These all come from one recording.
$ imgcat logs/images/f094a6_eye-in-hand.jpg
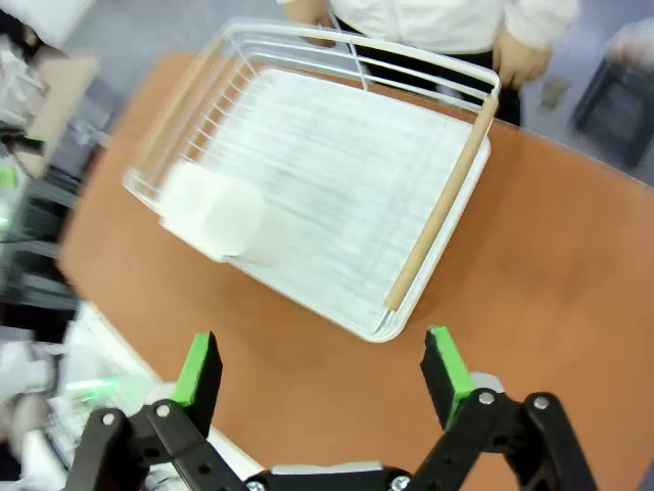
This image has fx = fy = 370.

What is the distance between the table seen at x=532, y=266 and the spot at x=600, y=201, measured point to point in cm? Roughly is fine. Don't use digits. Fourteen centimetres
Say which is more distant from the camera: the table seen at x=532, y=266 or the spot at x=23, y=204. The spot at x=23, y=204
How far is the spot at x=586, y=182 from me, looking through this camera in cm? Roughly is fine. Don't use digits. Forty centimetres
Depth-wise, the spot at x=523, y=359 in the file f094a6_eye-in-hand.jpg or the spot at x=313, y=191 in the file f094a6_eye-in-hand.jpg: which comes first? The spot at x=523, y=359 in the file f094a6_eye-in-hand.jpg
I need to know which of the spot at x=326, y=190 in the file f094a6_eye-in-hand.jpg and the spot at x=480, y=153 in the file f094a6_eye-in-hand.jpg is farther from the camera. The spot at x=326, y=190 in the file f094a6_eye-in-hand.jpg
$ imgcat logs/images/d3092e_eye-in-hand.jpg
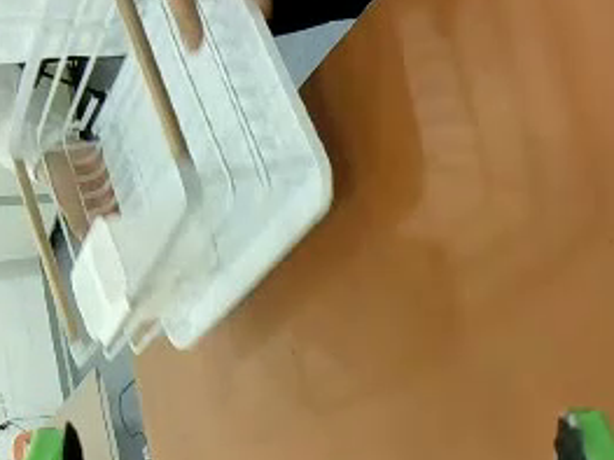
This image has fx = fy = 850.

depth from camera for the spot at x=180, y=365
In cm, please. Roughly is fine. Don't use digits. One hundred twenty-five centimetres
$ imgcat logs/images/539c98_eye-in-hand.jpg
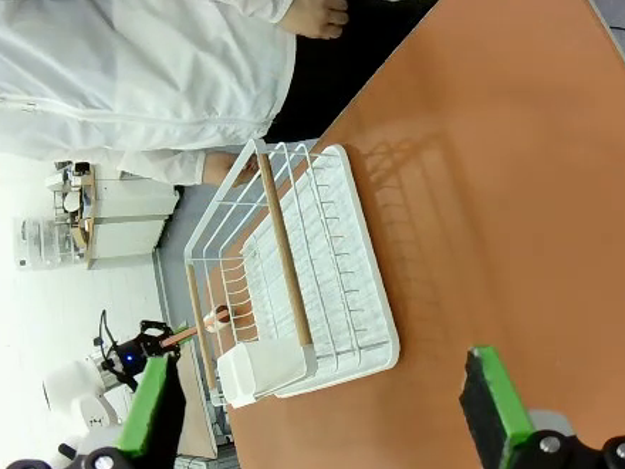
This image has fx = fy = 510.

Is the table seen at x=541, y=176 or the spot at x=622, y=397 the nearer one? The spot at x=622, y=397
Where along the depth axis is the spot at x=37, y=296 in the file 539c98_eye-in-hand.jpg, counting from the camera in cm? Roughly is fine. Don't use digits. Three hundred fifty-nine centimetres
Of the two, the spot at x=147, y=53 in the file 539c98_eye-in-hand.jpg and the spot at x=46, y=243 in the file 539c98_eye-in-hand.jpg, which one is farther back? The spot at x=46, y=243 in the file 539c98_eye-in-hand.jpg
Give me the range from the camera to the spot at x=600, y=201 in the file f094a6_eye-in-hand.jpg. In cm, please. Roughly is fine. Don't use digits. Thirty-nine centimetres
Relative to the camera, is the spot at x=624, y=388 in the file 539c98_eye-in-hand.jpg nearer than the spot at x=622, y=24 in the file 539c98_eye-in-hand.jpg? Yes
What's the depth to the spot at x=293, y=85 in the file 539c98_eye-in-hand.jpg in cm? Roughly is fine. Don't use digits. Eighty-four centimetres
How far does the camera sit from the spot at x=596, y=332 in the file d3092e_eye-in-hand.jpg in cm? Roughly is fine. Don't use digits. Fifty-one centimetres
